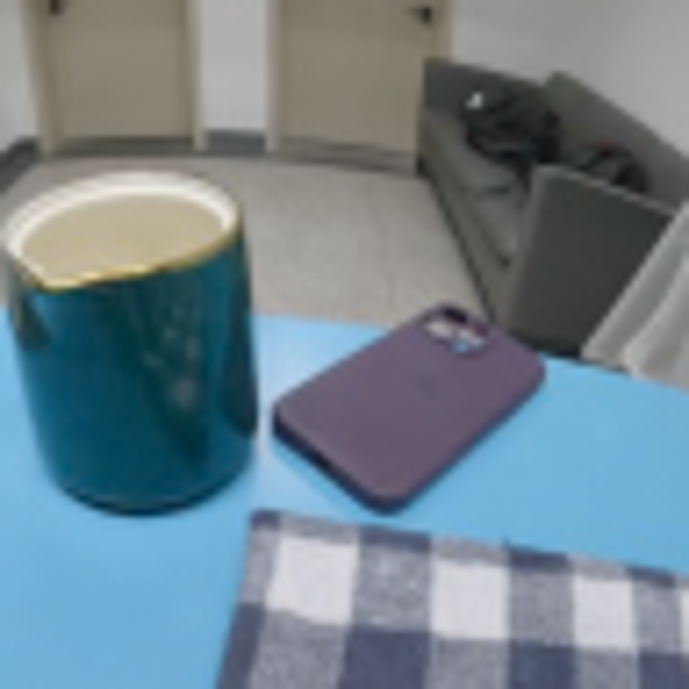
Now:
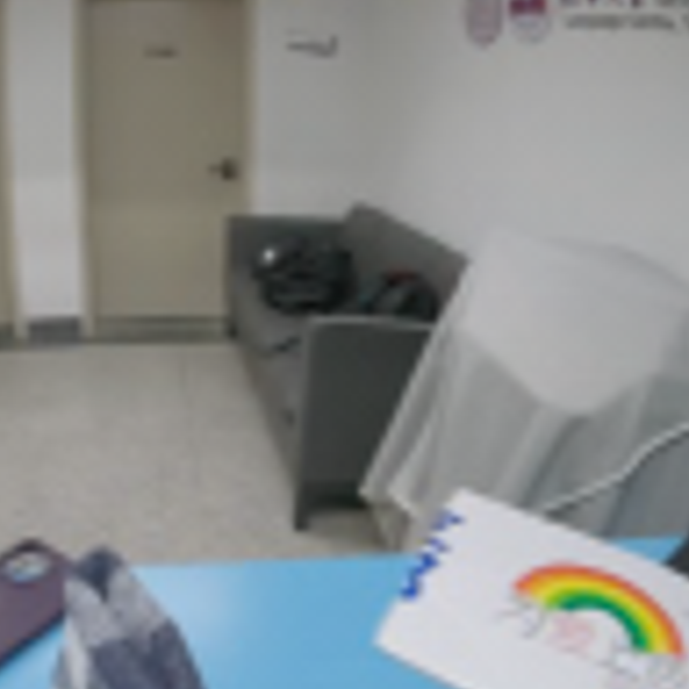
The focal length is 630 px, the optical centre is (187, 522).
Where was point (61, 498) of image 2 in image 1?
hidden
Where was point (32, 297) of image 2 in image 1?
[213, 108]
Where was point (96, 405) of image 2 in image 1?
[284, 221]
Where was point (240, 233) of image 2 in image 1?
[437, 76]
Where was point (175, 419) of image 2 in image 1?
[369, 246]
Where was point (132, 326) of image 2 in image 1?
[318, 149]
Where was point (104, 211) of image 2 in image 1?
[294, 34]
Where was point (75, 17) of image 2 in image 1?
out of view
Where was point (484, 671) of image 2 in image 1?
out of view
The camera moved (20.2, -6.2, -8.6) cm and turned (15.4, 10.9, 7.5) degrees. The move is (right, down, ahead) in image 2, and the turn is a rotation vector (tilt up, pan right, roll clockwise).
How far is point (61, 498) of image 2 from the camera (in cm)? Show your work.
Same point in image 1: hidden, so can't triangulate
Depth ~ 215.6 cm
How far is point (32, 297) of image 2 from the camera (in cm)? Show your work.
Same point in image 1: (213, 108)
Lens distortion: too large to triangulate
Depth ~ 343.7 cm
